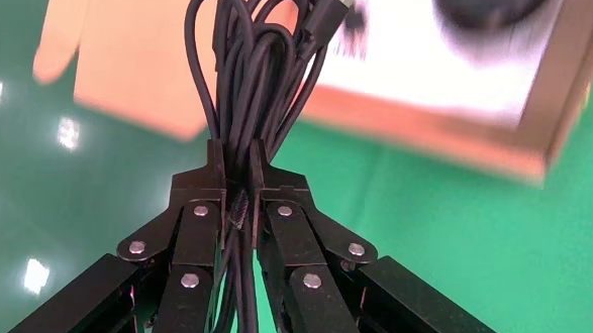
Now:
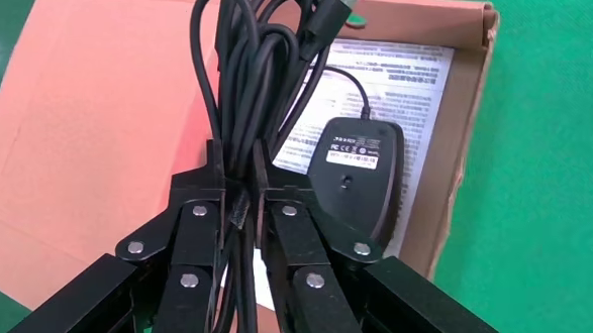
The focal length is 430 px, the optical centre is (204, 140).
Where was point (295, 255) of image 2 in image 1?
on the gripper
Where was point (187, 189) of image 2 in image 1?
on the gripper
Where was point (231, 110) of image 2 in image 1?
on the gripper
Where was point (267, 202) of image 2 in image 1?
on the gripper
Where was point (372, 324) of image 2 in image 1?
on the gripper
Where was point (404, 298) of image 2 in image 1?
on the gripper
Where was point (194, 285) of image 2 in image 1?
on the gripper
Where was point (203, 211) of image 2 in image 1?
on the gripper
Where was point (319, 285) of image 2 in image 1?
on the gripper
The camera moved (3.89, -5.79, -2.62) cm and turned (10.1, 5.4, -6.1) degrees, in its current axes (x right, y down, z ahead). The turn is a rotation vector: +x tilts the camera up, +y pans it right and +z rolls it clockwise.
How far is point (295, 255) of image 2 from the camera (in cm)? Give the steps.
In image 1: it moves with the camera, so can't triangulate
Estimated depth ≈ 9.9 cm
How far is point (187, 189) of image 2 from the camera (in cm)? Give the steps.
In image 1: it moves with the camera, so can't triangulate
Estimated depth ≈ 13.2 cm
